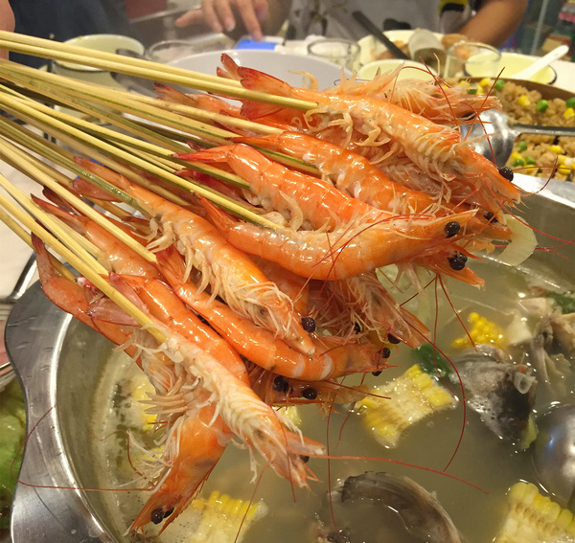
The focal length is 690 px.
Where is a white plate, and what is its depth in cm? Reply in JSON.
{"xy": [267, 64], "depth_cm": 65.2}
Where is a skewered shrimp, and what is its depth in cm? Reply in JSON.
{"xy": [404, 137], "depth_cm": 32.5}
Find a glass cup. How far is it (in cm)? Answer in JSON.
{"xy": [471, 60], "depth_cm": 72.7}
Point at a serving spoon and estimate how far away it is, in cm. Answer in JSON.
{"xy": [557, 452], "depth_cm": 41.2}
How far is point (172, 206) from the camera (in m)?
0.339
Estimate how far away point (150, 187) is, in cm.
34.6
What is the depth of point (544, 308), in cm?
49.4
